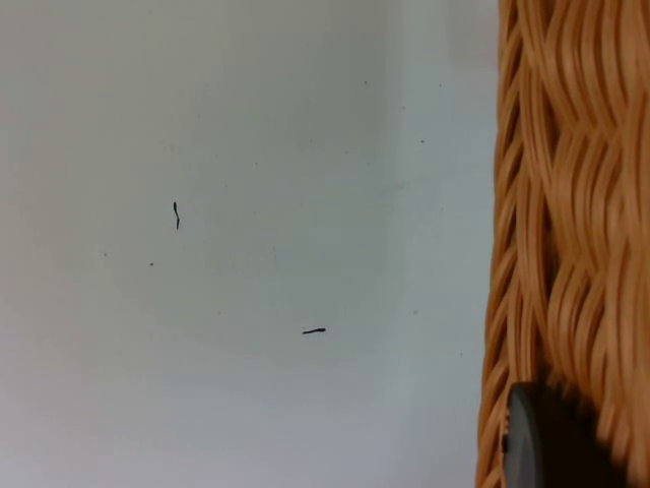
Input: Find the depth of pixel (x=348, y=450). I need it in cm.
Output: Pixel (x=348, y=450) sits about 37.6 cm away.
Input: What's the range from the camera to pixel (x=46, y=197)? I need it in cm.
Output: About 28.8 cm.
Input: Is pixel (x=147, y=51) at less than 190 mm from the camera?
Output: No.
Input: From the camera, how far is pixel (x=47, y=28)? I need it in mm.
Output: 280 mm from the camera.
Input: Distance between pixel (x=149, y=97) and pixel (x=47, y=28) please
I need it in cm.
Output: Estimated: 5.1 cm.
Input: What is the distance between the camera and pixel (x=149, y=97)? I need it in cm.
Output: 30.2 cm.
